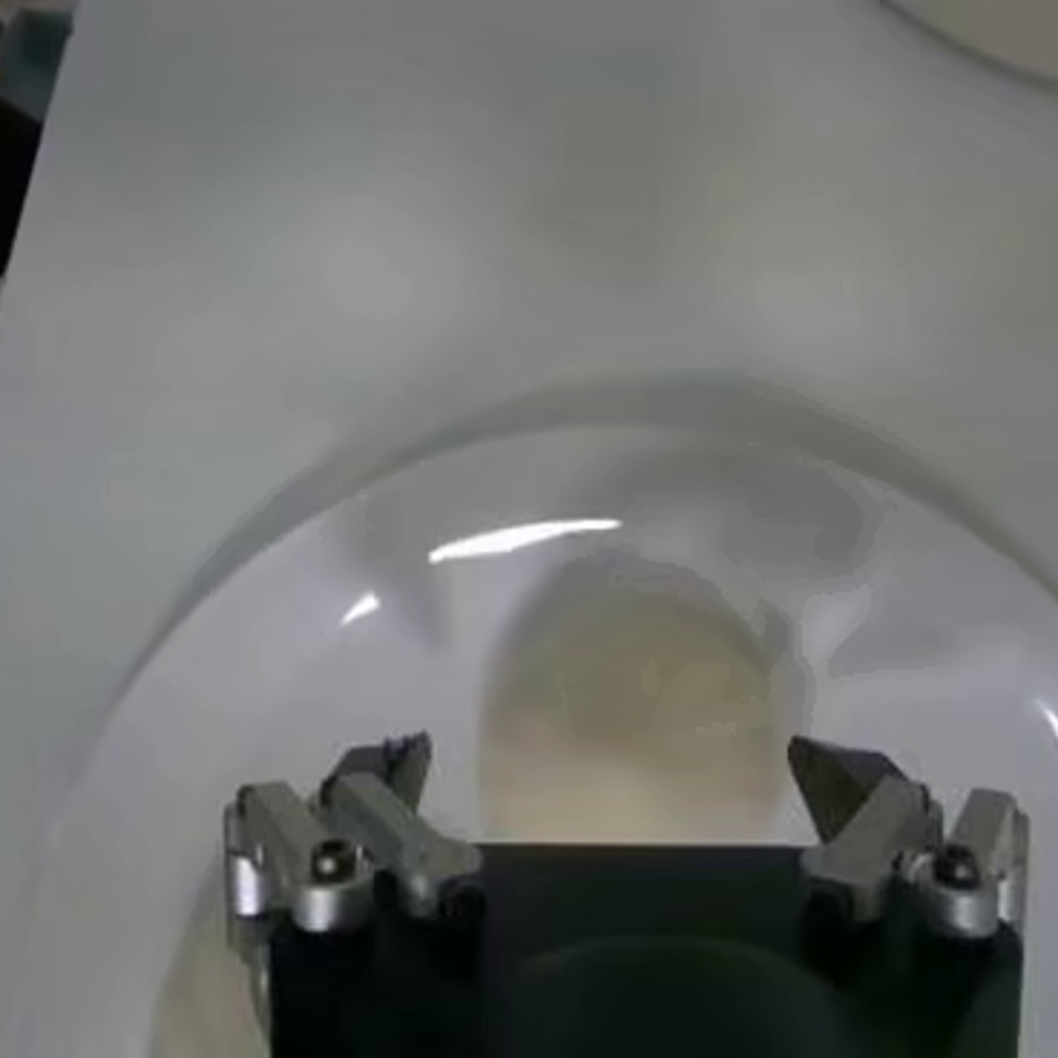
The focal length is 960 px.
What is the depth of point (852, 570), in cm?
25.2
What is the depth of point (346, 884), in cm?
14.1
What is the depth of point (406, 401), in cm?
28.9
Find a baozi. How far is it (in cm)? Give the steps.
Position in the image: (645, 694)
Edge pixels: (484, 717), (774, 717)
Apparent size = 774 - 484 = 290 px
Physical size ~ 7.9 cm
Depth = focal length * physical size / apparent size = 960 * 7.9 / 290 = 26.2 cm
